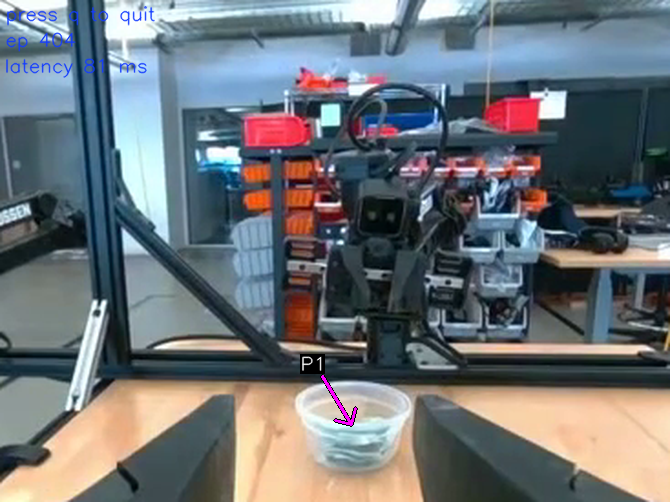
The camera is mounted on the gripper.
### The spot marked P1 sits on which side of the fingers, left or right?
In the photo, the spot marked P1 is found to the right of the gripper.

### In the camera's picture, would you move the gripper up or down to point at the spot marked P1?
Seen from the hand camera, aiming at the spot marked P1 calls for a shift down.

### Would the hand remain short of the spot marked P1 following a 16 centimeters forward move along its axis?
Yes

